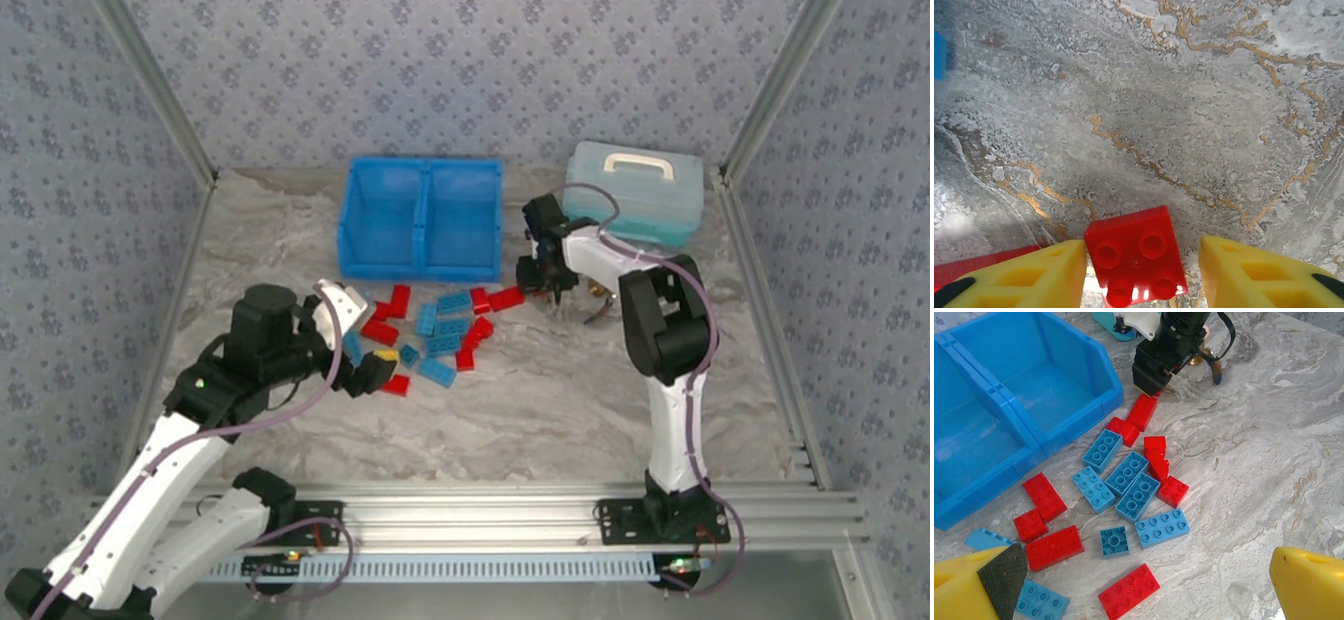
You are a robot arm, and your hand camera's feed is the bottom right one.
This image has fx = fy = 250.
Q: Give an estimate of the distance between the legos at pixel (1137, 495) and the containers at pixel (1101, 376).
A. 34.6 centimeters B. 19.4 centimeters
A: B
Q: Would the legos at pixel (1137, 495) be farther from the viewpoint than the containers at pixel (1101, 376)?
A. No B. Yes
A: A
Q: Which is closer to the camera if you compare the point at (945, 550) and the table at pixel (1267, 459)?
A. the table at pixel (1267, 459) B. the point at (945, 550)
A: B
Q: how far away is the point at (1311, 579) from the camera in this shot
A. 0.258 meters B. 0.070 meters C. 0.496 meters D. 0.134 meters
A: B
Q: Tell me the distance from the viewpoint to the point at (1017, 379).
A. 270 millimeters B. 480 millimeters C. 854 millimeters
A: B
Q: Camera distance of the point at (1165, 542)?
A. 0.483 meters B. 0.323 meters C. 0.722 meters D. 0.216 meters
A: B
